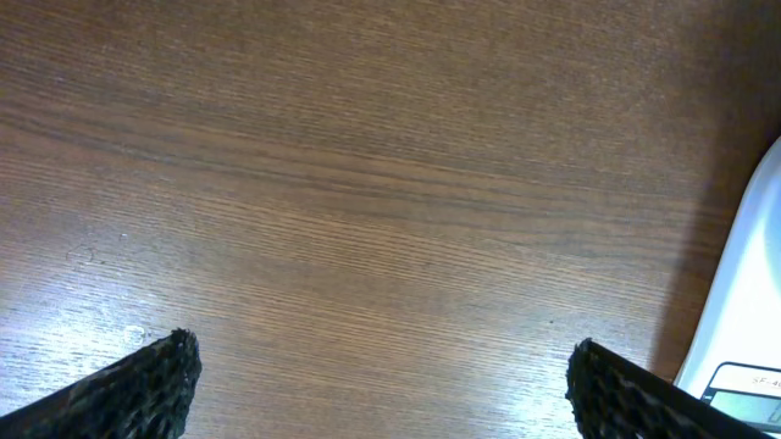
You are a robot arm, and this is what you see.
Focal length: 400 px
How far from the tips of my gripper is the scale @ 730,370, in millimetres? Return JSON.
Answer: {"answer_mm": 223}
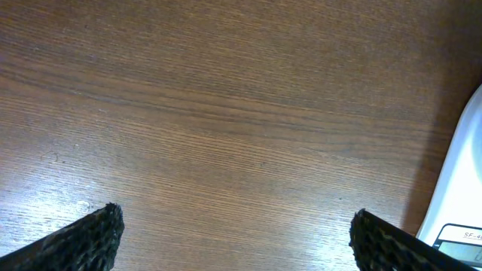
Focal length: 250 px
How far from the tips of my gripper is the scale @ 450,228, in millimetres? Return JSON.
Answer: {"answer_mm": 223}
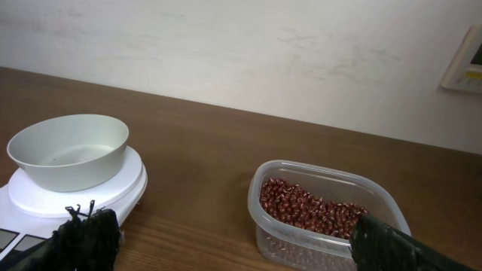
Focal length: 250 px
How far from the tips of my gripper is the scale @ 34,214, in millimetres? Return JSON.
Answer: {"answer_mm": 268}
